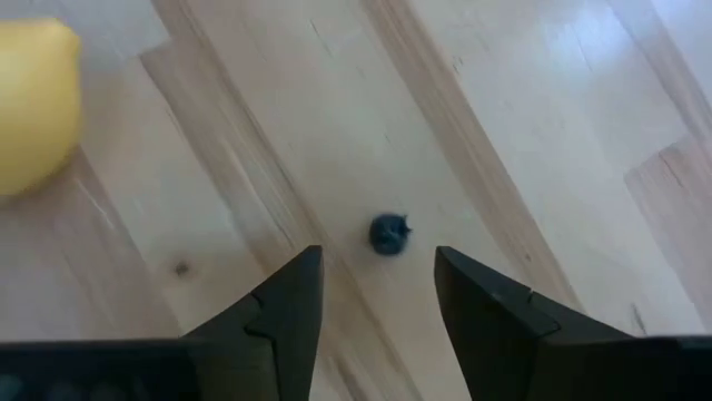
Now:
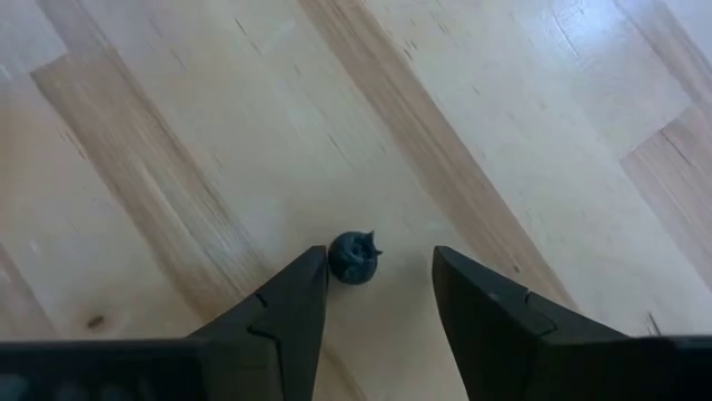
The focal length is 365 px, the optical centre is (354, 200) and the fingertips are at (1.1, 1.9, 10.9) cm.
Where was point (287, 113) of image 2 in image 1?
[349, 108]
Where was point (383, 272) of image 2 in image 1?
[415, 246]
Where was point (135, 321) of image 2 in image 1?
[213, 273]
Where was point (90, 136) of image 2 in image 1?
[185, 115]
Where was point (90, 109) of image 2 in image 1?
[186, 91]
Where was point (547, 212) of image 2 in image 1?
[558, 212]
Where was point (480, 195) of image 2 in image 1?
[503, 193]
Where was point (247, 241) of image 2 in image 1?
[309, 213]
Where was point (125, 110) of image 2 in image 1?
[214, 94]
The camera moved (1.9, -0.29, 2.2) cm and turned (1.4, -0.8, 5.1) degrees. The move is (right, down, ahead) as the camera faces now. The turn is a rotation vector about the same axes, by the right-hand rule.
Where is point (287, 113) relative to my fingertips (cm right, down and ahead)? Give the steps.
Same point in image 1: (349, 108)
Lens distortion: small
Corrected for the turn = (349, 108) rotated by (-1.4, 0.8, -5.1) degrees = (346, 118)
Shift in x = 346 - 287 = 59 px
Pixels from centre = 346 - 354 = -8 px
Depth = (focal length · move right - pixels from centre · move ahead) / shift = (365 · 1.9 - (-8) · 2.2) / 59 = (693.5 - (-17.6)) / 59 = 711.1 / 59 = 12.1 cm
Right of the camera = (x - centre x) · depth / focal length = (287 - 354) · 12.1 / 365 = -2.2 cm
Down from the camera = (y - centre y) · depth / focal length = (113 - 200) · 12.1 / 365 = -2.9 cm
From the fingertips = (right, down, depth) - fingertips = (-2.2, -2.9, 12.1) - (1.1, 1.9, 10.9) = (-3.3, -4.8, 1.2) cm
Between the fingers? no
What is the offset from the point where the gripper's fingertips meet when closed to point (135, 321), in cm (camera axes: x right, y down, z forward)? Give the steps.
Same point in image 1: (213, 273)
Lens distortion: small
Corrected for the turn = (213, 273) rotated by (-1.4, 0.8, -5.1) degrees = (225, 294)
Shift in x = 225 - 135 = 90 px
Pixels from centre = 225 - 354 = -129 px
Depth = (focal length · move right - pixels from centre · move ahead) / shift = (365 · 1.9 - (-129) · 2.2) / 90 = (693.5 - (-283.8)) / 90 = 977.3 / 90 = 10.9 cm
Right of the camera = (x - centre x) · depth / focal length = (135 - 354) · 10.9 / 365 = -6.5 cm
Down from the camera = (y - centre y) · depth / focal length = (321 - 200) · 10.9 / 365 = 3.6 cm
From the fingertips = (right, down, depth) - fingertips = (-6.5, 3.6, 10.9) - (1.1, 1.9, 10.9) = (-7.6, 1.7, 0.0) cm
Between the fingers? no
